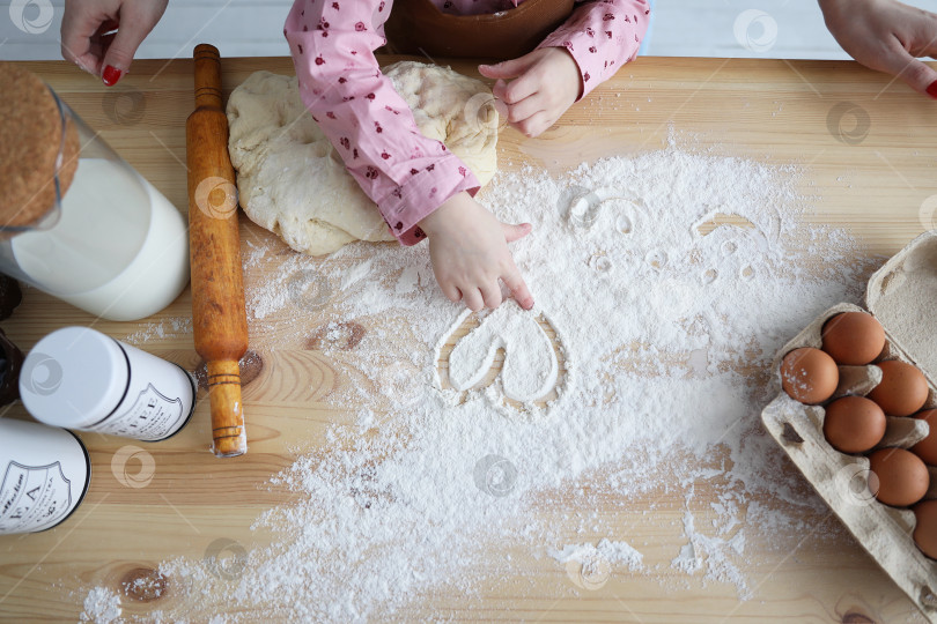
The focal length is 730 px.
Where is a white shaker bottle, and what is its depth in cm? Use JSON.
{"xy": [105, 387], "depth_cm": 52.3}
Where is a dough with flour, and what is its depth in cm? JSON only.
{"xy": [315, 168], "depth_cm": 68.7}
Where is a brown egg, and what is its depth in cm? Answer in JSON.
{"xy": [854, 338], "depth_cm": 61.5}
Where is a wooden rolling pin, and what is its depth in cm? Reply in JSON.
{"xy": [216, 252], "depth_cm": 65.5}
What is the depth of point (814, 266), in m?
0.695
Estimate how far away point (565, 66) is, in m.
0.689
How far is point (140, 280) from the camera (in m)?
0.624
